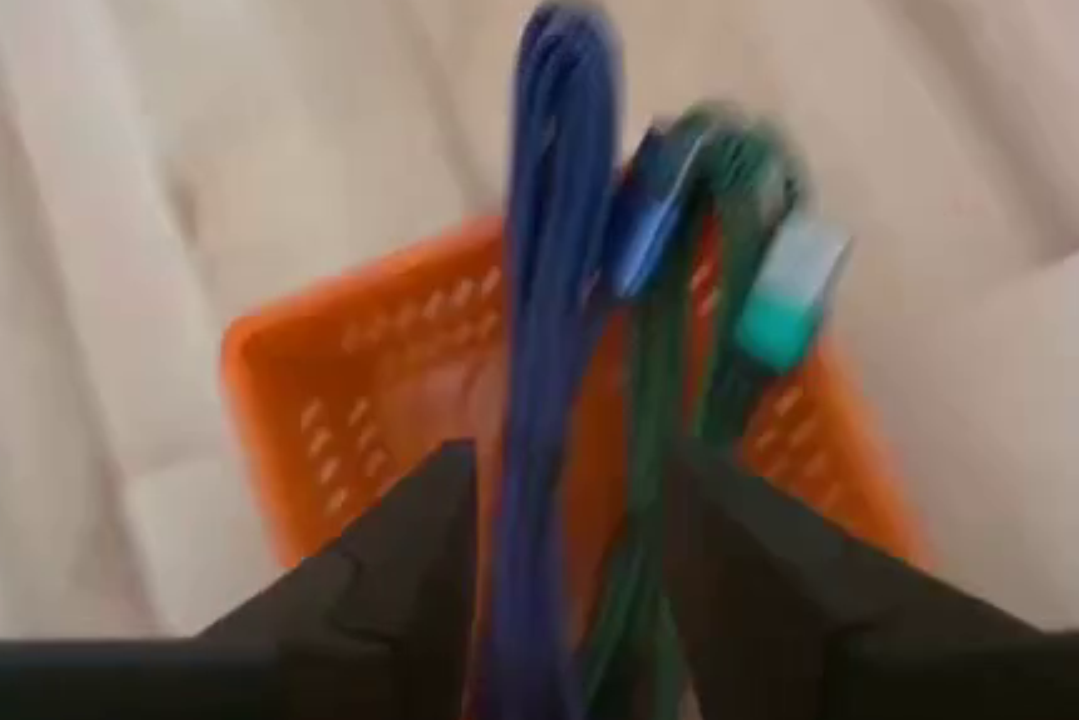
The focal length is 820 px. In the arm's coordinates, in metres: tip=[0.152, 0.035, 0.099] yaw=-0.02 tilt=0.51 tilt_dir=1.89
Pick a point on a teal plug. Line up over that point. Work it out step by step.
Teal plug: at (794, 292)
Where the gripper would land: (614, 450)
Gap right in the image: about 0.035 m
Gap up in the image: about 0.028 m
Image right, in the arm's axes = (cos(yaw), sin(yaw)) = (cos(-0.02), sin(-0.02)) = (1.000, -0.020)
Image up, in the arm's axes = (-sin(yaw), cos(yaw)) = (0.020, 1.000)
Move = gap right * image right + gap up * image up = 0.035 * (1.000, -0.020) + 0.028 * (0.020, 1.000) = (0.036, 0.027) m
Goal = tip + move = (0.152, 0.035) + (0.036, 0.027) = (0.188, 0.062) m
Length of the move = sqrt(0.036^2 + 0.027^2) = 0.045 m
Lined up already (within 0.02 m)? 0.045 >= 0.02, so no
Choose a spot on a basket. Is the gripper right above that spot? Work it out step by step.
Basket: at (355, 400)
Where the gripper would land: (614, 450)
Gap right in the image: about -0.059 m
Gap up in the image: about 0.012 m
Image right, in the arm's axes = (cos(yaw), sin(yaw)) = (cos(-0.02), sin(-0.02)) = (1.000, -0.020)
Image up, in the arm's axes = (-sin(yaw), cos(yaw)) = (0.020, 1.000)
Move = gap right * image right + gap up * image up = -0.059 * (1.000, -0.020) + 0.012 * (0.020, 1.000) = (-0.059, 0.013) m
Goal = tip + move = (0.152, 0.035) + (-0.059, 0.013) = (0.093, 0.048) m
Length of the move = sqrt((-0.059)^2 + 0.013^2) = 0.060 m
Lined up (within 0.02 m)? 0.060 >= 0.02, so no
